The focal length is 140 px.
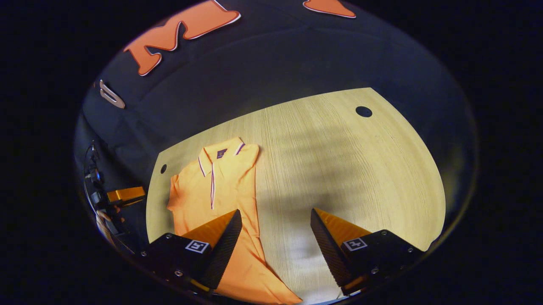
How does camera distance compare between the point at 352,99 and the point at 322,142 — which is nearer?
the point at 322,142

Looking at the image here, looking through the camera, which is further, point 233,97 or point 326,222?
point 233,97

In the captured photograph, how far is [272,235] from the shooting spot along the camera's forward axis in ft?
0.785

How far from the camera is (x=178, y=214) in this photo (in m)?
0.330

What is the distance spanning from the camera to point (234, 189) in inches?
12.56

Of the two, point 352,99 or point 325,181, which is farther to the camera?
point 352,99

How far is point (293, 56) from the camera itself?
0.275 meters

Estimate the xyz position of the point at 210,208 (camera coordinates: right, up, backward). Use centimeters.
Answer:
(-16.2, -15.6, -30.7)

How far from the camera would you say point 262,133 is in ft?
1.370

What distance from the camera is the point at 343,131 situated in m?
0.324

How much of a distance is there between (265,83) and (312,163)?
0.310 meters

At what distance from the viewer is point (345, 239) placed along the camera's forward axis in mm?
73

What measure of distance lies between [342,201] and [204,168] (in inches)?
15.73

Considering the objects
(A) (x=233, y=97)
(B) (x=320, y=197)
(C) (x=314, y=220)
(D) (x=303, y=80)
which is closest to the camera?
(C) (x=314, y=220)

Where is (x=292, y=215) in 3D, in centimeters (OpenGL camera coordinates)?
(4.2, -13.8, -25.2)

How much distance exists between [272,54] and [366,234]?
43.5 cm

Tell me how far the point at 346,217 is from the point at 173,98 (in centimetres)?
61.8

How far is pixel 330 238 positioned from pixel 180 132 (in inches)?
26.36

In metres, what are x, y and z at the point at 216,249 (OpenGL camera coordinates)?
(-0.040, -0.075, -0.068)

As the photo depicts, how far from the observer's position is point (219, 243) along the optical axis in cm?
7.7

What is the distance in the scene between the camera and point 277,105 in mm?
482

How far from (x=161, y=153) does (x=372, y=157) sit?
967 mm

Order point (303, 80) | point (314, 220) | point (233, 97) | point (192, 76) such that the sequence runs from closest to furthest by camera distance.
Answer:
point (314, 220) → point (192, 76) → point (303, 80) → point (233, 97)
